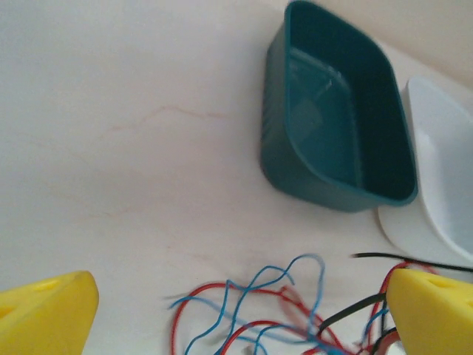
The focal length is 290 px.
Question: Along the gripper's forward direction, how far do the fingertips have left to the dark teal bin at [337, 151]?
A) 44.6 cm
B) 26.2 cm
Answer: B

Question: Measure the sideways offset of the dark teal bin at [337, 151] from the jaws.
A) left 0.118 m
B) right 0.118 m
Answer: B

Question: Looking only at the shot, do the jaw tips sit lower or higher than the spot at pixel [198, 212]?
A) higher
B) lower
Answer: B

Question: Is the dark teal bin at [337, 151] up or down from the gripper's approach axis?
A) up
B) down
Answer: B

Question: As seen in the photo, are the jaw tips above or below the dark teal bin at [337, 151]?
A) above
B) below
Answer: B

